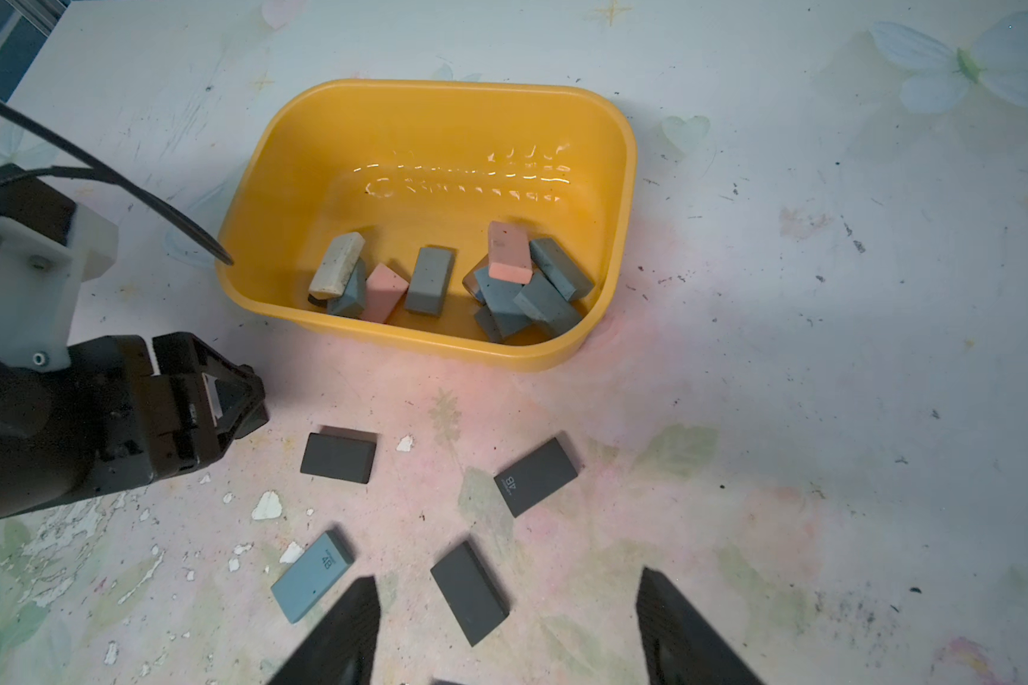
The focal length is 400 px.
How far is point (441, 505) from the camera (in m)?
0.251
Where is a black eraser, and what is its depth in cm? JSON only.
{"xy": [542, 471], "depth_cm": 23.8}
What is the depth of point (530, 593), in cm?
22.9
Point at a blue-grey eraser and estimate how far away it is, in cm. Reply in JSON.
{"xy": [323, 563], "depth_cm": 24.2}
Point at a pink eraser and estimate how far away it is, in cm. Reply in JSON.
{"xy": [510, 258], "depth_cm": 23.9}
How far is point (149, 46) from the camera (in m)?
0.446
